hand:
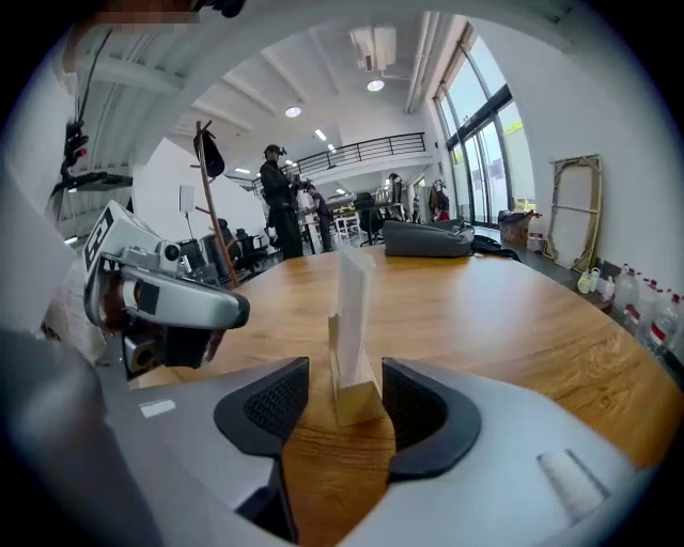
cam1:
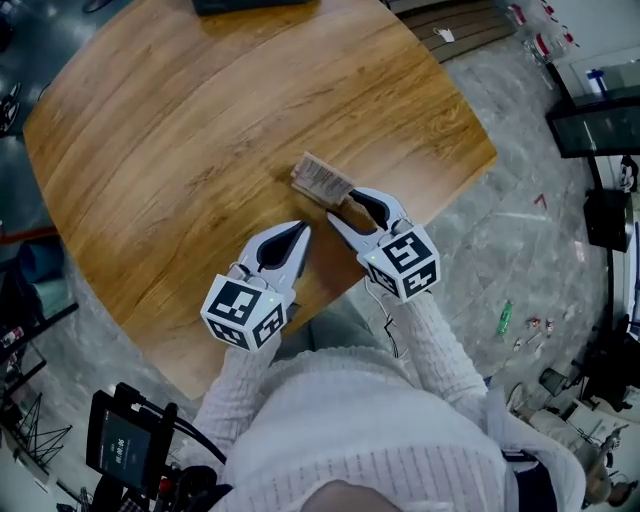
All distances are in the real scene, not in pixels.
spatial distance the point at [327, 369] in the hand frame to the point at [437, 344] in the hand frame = 15.0 cm
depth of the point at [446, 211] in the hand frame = 445.3 cm
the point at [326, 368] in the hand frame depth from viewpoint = 19.8 cm
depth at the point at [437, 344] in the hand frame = 19.2 cm
